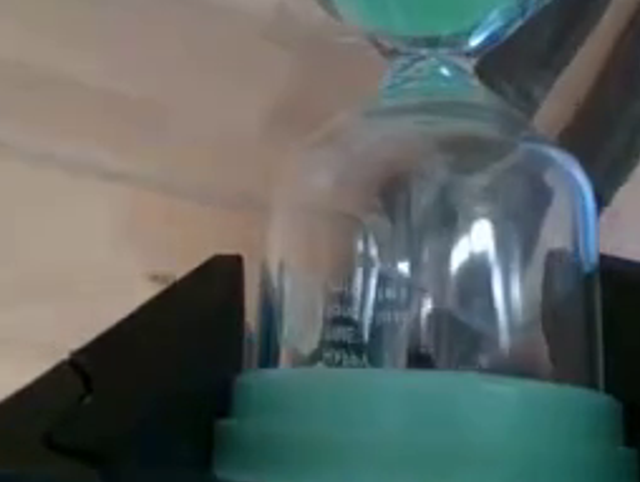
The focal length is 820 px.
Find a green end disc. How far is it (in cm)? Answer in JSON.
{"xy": [429, 442], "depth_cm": 7.2}
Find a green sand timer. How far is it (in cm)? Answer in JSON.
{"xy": [432, 82], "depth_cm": 9.4}
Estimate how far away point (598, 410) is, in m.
0.077
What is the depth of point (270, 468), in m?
0.075
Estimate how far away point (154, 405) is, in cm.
6.8
